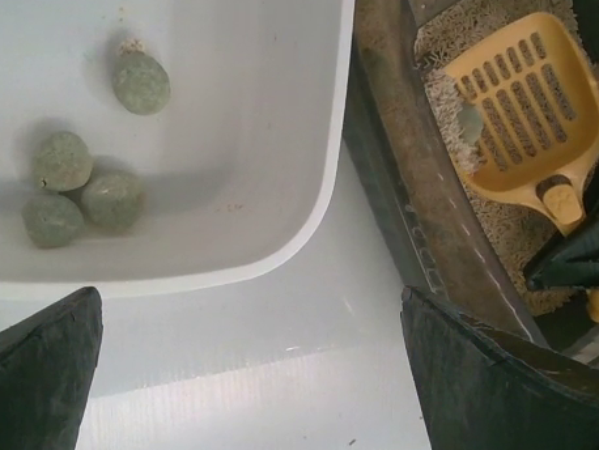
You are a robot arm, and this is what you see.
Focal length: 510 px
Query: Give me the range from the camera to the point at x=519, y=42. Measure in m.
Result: 0.363 meters.
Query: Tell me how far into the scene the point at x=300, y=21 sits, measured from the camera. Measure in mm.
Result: About 301 millimeters.
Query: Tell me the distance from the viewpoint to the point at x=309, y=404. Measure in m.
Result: 0.376 meters from the camera.
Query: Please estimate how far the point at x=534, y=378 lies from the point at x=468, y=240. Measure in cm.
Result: ~24.9 centimeters
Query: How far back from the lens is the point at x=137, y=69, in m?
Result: I'd say 0.279 meters.
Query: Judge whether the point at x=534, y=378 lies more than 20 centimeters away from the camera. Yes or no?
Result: no
